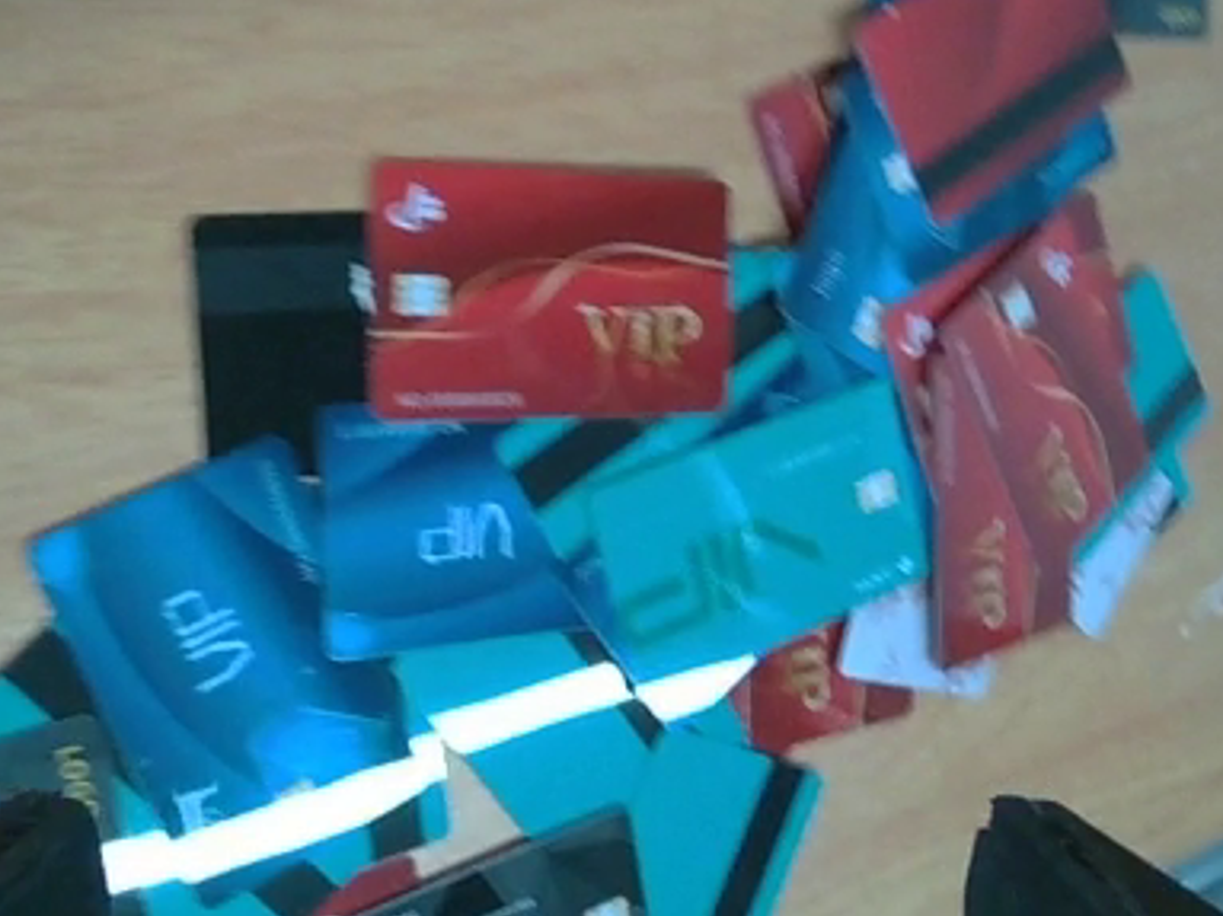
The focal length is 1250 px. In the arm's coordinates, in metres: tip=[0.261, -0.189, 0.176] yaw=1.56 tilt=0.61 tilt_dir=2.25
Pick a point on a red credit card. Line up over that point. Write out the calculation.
Red credit card: pixel (541, 288)
Going straight down, the gripper lands at: (135, 532)
Gap right in the image: about 0.085 m
Gap up in the image: about 0.049 m
Image right, in the arm's axes = (cos(yaw), sin(yaw)) = (cos(1.56), sin(1.56)) = (0.011, 1.000)
Image up, in the arm's axes = (-sin(yaw), cos(yaw)) = (-1.000, 0.011)
Move = gap right * image right + gap up * image up = 0.085 * (0.011, 1.000) + 0.049 * (-1.000, 0.011) = (-0.048, 0.086) m
New position = tip + move = (0.261, -0.189) + (-0.048, 0.086) = (0.213, -0.103) m
Distance to move = sqrt((-0.048)^2 + 0.086^2) = 0.098 m
Lined up to begin with (within 0.02 m)? 0.098 >= 0.02, so no
